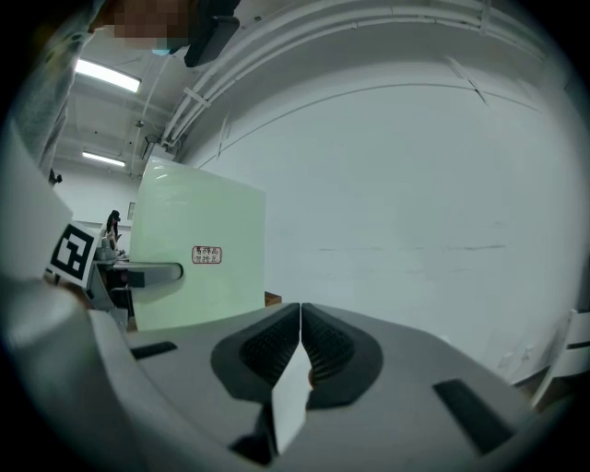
1. what is distance between the surface at [253, 195] and the pack seen at [199, 250]
Use mm. A rough figure will do. Return JSON.
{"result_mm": 157}
2. Find the depth of the pack seen at [199, 250]. Use mm. A rough figure will do. Return JSON.
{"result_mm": 212}
3. Which one is closer to the lens, the surface at [262, 289] or the surface at [338, 156], in this image? Return JSON.
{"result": "surface at [262, 289]"}
4. How far back from the lens is the surface at [209, 219] in mm? A rough figure will do. Return JSON.
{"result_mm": 228}
5. How far into the scene is the surface at [268, 277], counting from the camera in mm? A rough figure will do. Return JSON.
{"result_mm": 887}
6. Let me check the distance from the surface at [407, 228] to the surface at [320, 233]. Use mm. A rough figure will do. Return JSON.
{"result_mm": 433}
7. How far off is the surface at [262, 289] from the surface at [209, 219] in mm? A rough figure will do. Return JSON.
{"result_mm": 184}
8. Estimate how far from the lens the surface at [407, 228] is. Use mm. A rough figure will do. Return JSON.
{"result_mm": 549}
